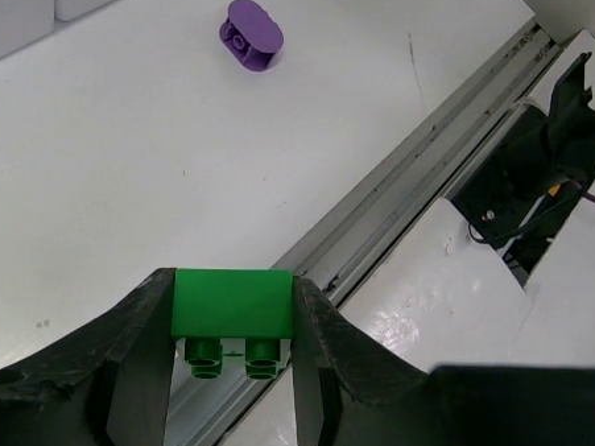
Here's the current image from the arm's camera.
[INFO] the purple lego at <252, 37> aperture needed (centimetres): 5.7
[INFO] line length the green lego at <232, 314> to the purple lego at <252, 37> (centimetres): 39.3
[INFO] camera depth of the green lego at <232, 314> (centimetres): 13.6
